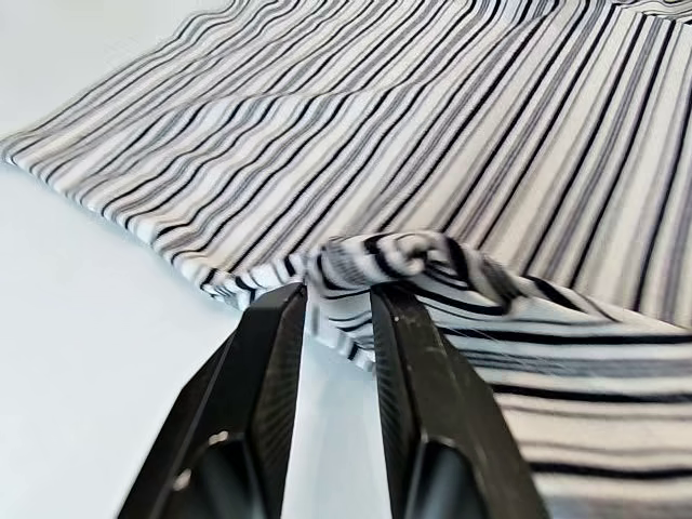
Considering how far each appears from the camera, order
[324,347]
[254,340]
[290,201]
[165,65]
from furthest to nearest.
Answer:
1. [165,65]
2. [290,201]
3. [324,347]
4. [254,340]

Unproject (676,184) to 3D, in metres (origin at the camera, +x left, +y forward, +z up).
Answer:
(-0.160, 0.158, 0.045)

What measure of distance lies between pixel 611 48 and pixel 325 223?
23.0 cm

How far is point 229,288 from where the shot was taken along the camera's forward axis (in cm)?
13.7

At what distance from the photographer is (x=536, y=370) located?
3.82 inches

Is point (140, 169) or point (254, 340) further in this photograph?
point (140, 169)

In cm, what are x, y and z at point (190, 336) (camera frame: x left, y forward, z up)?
(6.6, 13.6, -2.5)

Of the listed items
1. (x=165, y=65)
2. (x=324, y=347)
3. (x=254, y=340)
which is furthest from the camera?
(x=165, y=65)

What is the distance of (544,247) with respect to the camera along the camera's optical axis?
0.14 m

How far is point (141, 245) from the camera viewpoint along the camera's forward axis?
16.2 centimetres

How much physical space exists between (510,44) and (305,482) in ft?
0.94

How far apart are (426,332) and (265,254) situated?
99mm

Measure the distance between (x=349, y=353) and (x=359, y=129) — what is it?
0.463ft

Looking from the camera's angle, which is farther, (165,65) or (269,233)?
(165,65)

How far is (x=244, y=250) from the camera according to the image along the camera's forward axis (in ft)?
0.49

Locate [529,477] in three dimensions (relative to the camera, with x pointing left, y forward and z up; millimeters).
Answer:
(-28, 51, -31)

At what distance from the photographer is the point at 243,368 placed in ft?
0.20

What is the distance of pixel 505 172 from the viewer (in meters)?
0.17

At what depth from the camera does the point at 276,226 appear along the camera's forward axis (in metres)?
0.16

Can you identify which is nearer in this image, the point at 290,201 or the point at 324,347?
the point at 324,347

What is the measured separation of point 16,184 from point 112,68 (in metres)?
0.13

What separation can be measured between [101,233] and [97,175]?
0.05m

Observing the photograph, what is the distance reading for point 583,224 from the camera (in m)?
0.15
